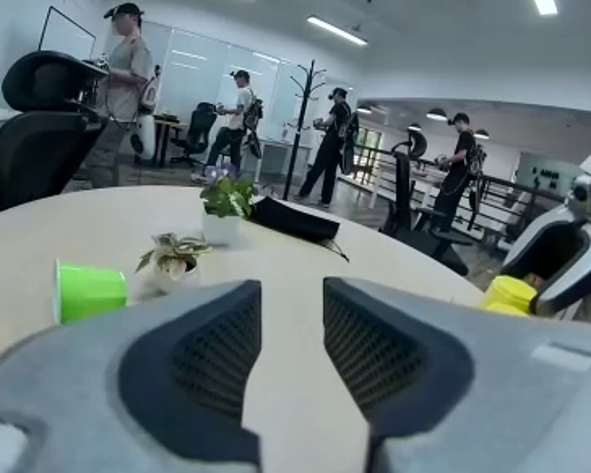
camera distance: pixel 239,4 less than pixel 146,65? no
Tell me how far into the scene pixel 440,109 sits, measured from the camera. 389 centimeters
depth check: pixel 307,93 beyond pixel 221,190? yes
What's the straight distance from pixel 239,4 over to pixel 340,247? 493 centimeters
